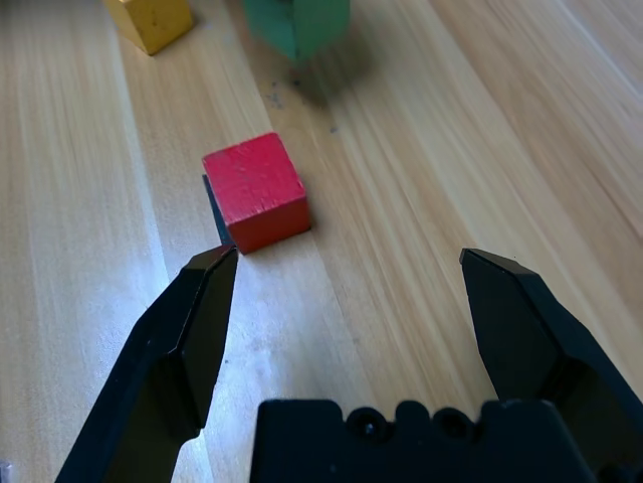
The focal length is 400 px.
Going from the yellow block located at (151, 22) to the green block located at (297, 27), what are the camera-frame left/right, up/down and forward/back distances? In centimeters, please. Right 9.7 centimeters, down 3.6 centimeters, back 6.0 centimeters.
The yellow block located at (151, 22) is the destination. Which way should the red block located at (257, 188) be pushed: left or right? Left.
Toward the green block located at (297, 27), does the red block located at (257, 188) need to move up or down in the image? Up.
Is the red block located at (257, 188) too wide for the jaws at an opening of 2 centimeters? Yes.
